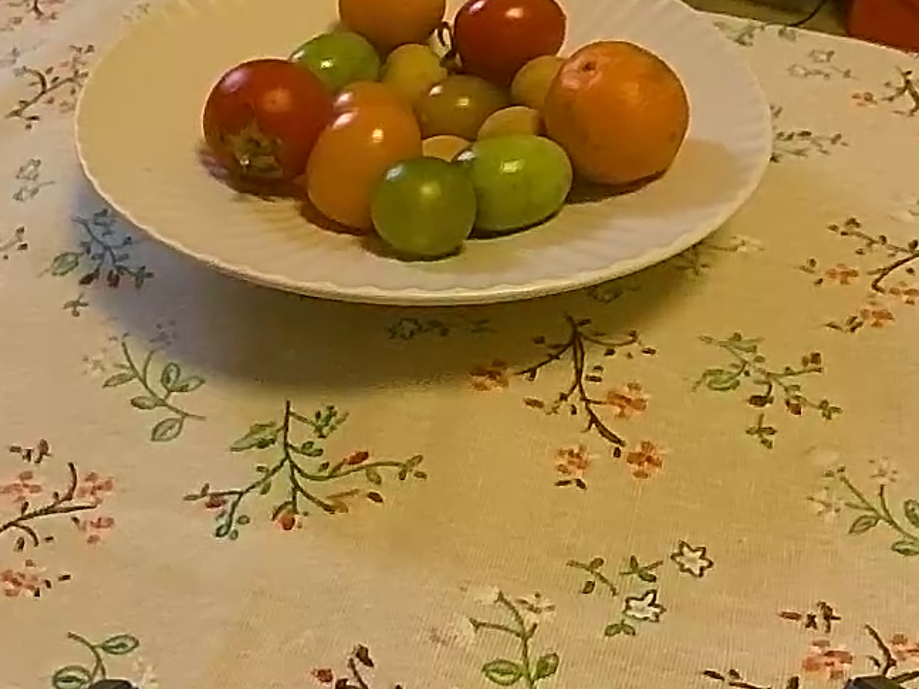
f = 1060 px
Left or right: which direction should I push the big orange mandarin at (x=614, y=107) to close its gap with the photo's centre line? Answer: Left
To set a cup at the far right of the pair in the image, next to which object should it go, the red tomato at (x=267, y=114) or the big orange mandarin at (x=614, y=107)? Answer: The big orange mandarin
